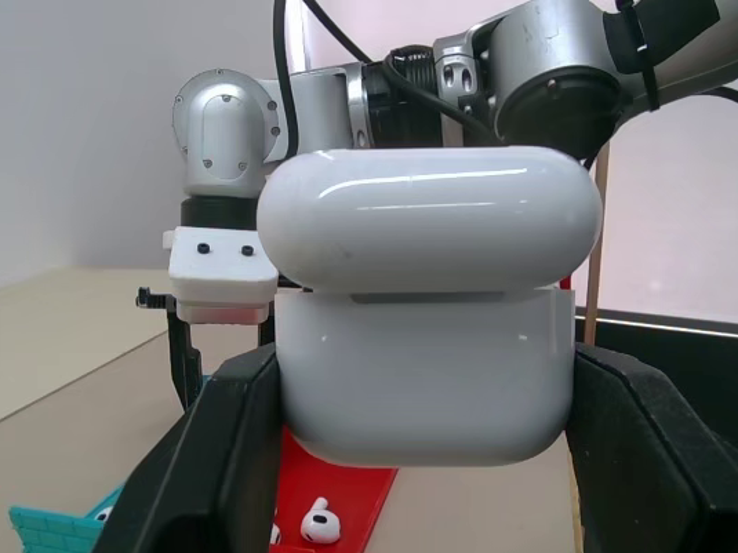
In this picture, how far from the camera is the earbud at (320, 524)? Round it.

23 centimeters

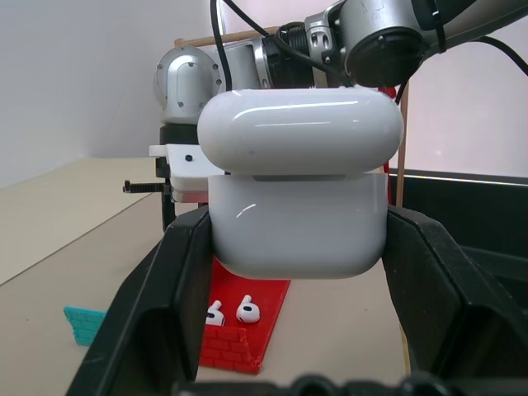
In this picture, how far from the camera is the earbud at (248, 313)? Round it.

23 centimeters

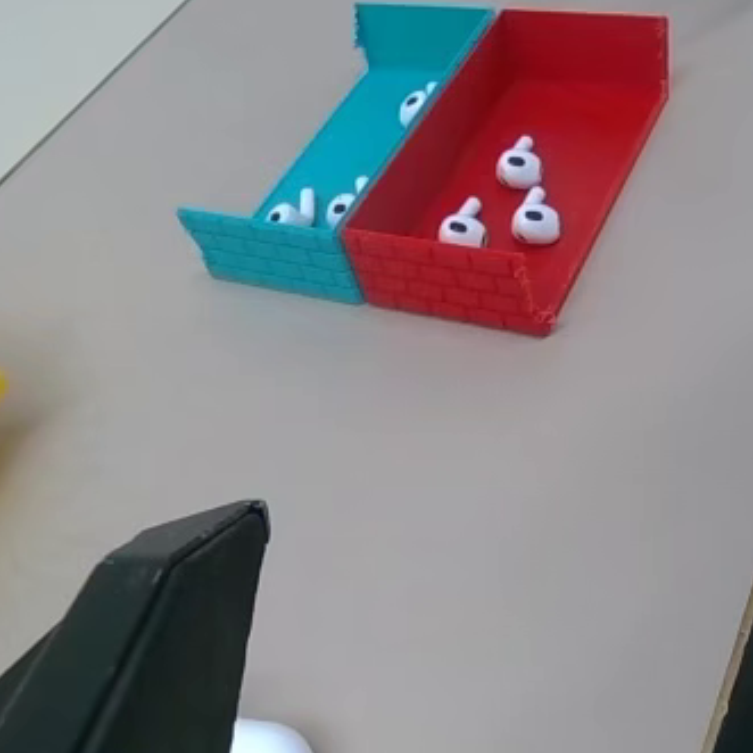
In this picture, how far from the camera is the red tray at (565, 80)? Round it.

38 centimeters

